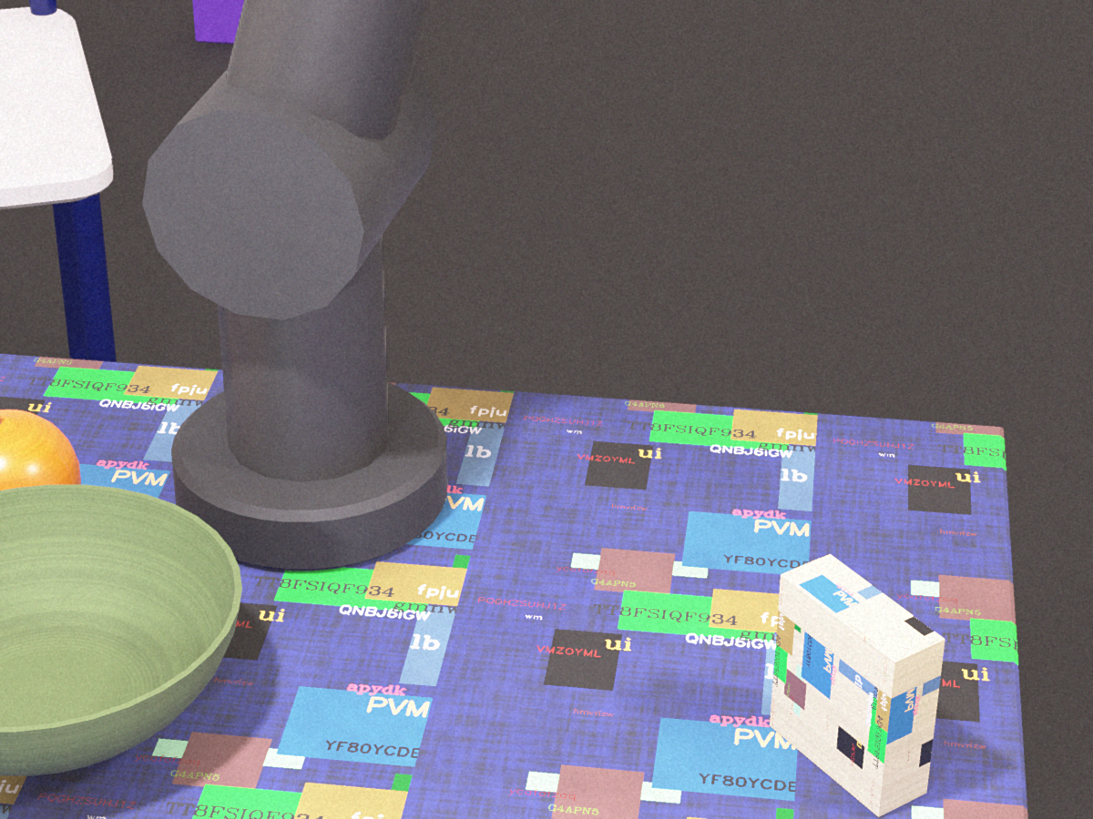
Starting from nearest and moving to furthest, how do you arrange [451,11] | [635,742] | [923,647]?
[923,647], [635,742], [451,11]

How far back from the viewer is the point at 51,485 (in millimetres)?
1102

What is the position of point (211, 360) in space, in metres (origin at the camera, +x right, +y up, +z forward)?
(-0.395, 0.057, 2.839)

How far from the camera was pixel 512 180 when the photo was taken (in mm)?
3246

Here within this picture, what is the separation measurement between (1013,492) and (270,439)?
161.0 centimetres

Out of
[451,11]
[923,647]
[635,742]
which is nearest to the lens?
[923,647]

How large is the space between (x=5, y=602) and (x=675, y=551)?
31.6 centimetres

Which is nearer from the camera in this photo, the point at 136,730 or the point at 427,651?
the point at 136,730

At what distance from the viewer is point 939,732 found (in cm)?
104.9

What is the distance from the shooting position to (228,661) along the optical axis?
1087 mm

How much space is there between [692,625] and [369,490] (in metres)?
0.166

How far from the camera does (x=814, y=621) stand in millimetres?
996

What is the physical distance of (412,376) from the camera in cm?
281.3

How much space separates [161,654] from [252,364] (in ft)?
0.469

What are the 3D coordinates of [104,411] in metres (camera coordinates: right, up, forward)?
(-0.233, -0.001, 1.266)

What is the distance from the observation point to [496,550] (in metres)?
1.162

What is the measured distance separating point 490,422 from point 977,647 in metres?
0.295

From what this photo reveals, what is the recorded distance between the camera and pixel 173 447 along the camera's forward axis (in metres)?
1.178

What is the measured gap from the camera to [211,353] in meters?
2.853

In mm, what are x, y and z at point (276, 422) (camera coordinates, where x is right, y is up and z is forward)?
(-127, -6, 1133)

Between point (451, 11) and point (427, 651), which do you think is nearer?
point (427, 651)

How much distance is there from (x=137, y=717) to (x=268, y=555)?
6.94 inches
